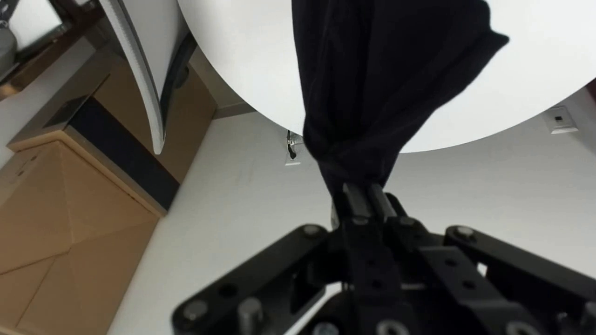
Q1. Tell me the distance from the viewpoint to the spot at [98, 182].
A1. 1232 mm or so.

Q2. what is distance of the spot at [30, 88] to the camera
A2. It's about 1312 mm away.

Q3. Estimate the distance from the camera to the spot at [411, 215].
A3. Maybe 1068 mm.

